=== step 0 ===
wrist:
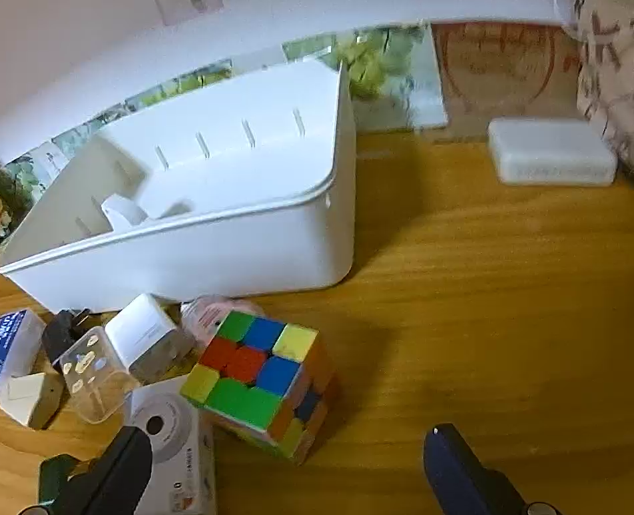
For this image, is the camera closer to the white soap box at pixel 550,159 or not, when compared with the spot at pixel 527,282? no
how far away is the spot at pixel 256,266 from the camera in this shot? ~0.263m
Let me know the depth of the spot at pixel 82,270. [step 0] ~0.278m
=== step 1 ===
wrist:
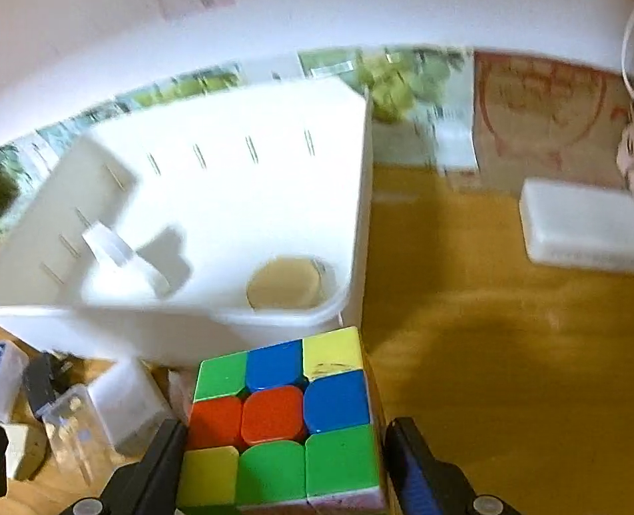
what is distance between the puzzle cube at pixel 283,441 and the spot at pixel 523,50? ~0.367m
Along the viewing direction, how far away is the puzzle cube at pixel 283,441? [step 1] ~0.092m
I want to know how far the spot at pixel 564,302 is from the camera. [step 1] ~0.254m
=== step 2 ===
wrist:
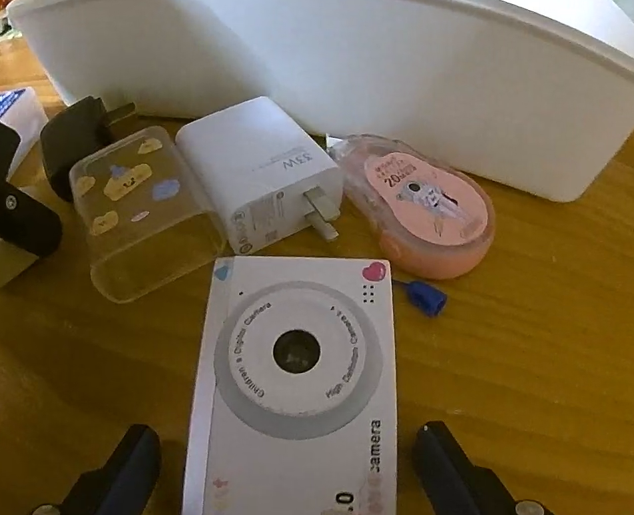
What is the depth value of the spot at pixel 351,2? ~0.122m
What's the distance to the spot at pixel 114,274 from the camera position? ~0.128m
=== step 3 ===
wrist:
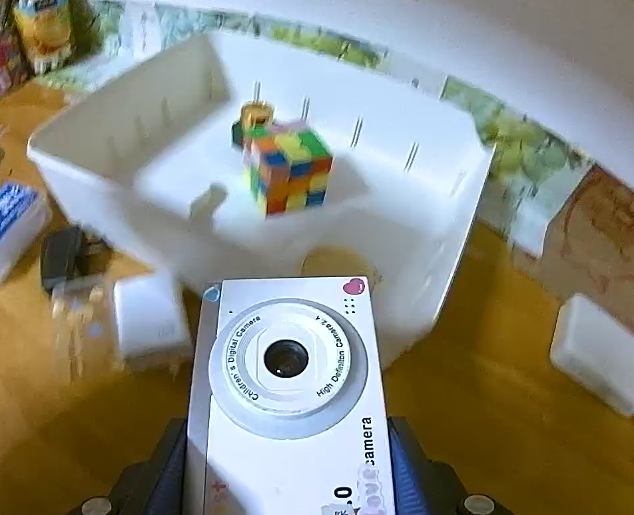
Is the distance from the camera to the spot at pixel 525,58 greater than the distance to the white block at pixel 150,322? yes
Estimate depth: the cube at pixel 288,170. ~0.306m
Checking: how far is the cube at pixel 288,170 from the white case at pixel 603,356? ~0.293m
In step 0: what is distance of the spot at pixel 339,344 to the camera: ~0.248m
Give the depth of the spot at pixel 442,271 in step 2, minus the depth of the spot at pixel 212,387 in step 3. 0.037m
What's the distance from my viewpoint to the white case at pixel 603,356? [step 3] ~0.272m
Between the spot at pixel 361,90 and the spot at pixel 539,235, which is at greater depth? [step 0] the spot at pixel 361,90
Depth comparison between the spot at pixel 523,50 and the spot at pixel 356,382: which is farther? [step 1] the spot at pixel 523,50
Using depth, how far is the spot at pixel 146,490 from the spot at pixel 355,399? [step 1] ~0.055m
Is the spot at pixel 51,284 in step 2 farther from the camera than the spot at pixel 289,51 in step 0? no
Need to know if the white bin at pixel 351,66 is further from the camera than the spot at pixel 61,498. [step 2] yes
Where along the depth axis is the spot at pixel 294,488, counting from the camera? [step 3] ~0.091m
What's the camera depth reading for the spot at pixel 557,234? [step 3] ~0.383m
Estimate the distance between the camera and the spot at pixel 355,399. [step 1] ~0.098m
